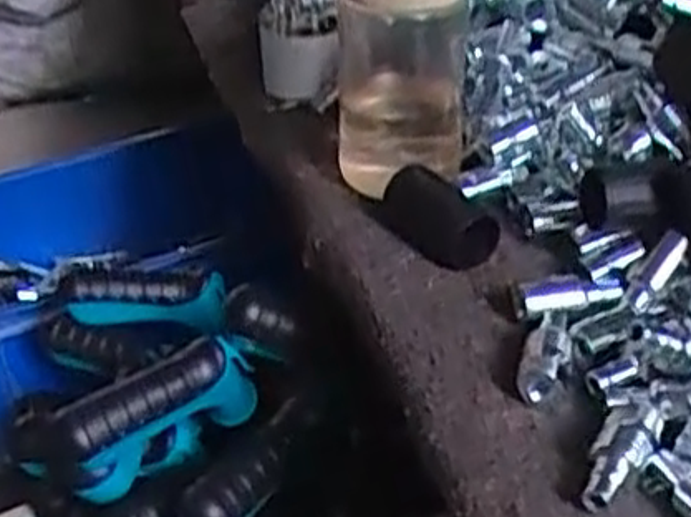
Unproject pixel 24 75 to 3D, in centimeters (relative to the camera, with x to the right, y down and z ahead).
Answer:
(-66.7, -38.1, 219.1)

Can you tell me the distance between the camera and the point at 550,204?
1.824 feet

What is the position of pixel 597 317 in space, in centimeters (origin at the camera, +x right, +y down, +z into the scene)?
(11.7, 2.7, 47.7)

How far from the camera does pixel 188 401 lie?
622 mm

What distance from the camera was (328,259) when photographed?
57.4 cm

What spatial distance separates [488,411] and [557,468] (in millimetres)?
40

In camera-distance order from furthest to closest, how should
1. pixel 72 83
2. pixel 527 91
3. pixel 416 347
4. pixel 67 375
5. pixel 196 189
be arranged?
pixel 72 83 → pixel 196 189 → pixel 67 375 → pixel 527 91 → pixel 416 347

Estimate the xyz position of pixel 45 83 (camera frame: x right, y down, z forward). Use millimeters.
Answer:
(-628, -367, 2207)

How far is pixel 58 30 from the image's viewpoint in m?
2.034

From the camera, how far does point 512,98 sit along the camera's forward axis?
0.619m

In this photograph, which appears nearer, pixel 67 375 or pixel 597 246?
pixel 597 246

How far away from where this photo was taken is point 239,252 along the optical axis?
2.769ft

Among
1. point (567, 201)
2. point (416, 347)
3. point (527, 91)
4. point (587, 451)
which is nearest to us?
point (587, 451)

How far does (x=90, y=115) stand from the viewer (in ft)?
7.579

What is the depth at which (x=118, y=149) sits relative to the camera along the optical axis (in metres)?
1.090

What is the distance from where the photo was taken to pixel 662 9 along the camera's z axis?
2.051ft

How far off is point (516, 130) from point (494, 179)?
3.0cm

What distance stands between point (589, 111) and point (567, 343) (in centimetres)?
17.2

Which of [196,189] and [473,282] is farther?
[196,189]

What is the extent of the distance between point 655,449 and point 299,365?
280 millimetres

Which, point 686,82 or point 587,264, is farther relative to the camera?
point 686,82

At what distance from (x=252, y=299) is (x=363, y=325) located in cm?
11.9

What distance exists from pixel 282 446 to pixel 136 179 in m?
0.546
